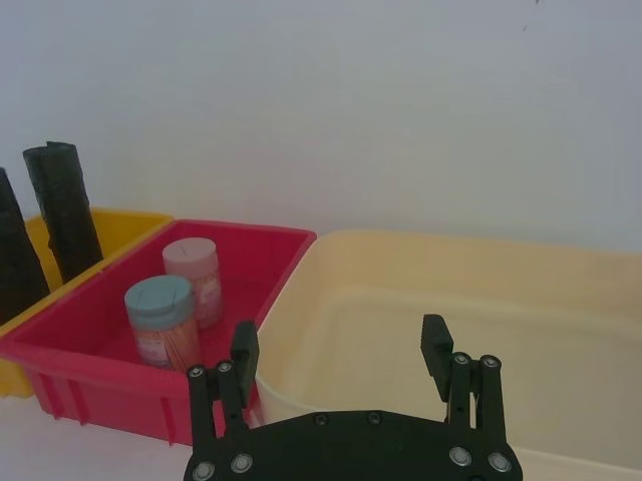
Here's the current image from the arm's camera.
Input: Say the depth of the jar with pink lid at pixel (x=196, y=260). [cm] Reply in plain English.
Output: 36.4 cm, roughly.
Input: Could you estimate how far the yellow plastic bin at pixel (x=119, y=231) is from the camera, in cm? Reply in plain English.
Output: Its depth is about 50.9 cm.
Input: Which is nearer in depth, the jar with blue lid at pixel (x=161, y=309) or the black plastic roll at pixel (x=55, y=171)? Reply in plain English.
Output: It's the jar with blue lid.
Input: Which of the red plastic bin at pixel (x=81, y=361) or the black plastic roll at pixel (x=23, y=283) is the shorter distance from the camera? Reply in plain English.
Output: The red plastic bin is in front.
